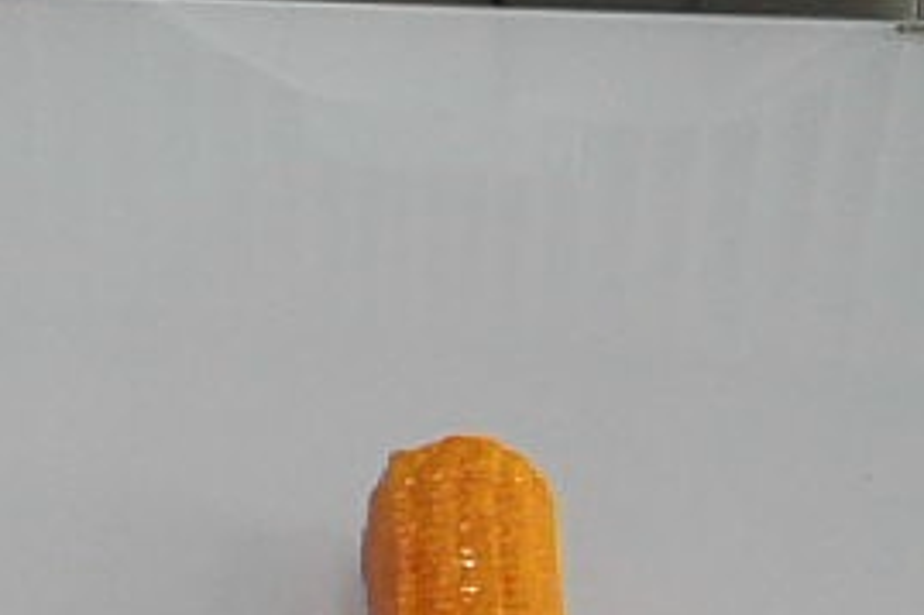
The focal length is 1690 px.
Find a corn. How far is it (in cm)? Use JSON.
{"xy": [479, 572], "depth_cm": 37.3}
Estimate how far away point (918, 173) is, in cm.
68.7
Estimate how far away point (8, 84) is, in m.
0.786
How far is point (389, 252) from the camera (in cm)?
61.7
